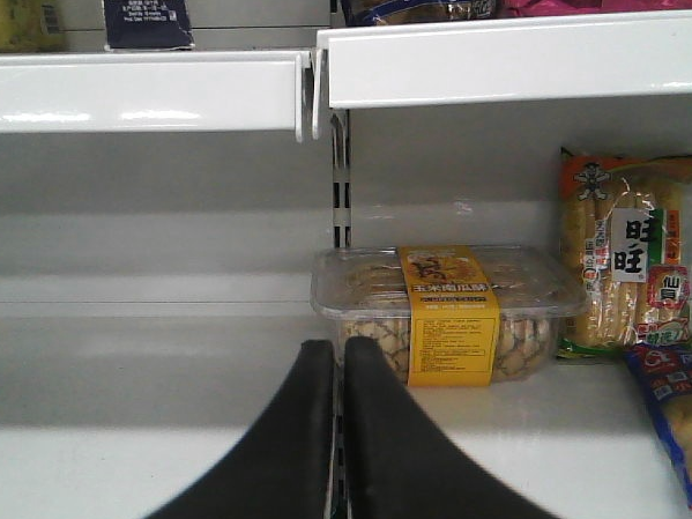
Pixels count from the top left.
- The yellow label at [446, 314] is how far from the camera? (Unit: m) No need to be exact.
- 0.48 m
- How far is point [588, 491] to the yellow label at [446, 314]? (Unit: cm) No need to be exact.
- 16 cm
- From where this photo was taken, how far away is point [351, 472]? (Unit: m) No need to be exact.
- 0.10 m
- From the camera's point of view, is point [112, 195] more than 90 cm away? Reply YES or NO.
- NO
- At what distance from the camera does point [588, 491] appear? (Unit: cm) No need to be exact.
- 41 cm
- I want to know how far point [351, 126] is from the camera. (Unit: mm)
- 585 mm
